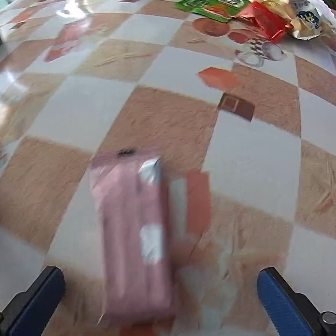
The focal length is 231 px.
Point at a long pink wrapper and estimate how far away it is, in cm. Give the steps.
Position in the image: (135, 234)
Edge pixels: (101, 239), (167, 234)
Span in pixels = sqrt((167 - 101)^2 + (239 - 234)^2) = 66 px
Real span ≈ 3.1 cm
Depth = focal length * real span / span in pixels = 231 * 3.1 / 66 = 10.8 cm
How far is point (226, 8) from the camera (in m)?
0.209
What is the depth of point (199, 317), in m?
0.104
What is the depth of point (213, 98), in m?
0.151
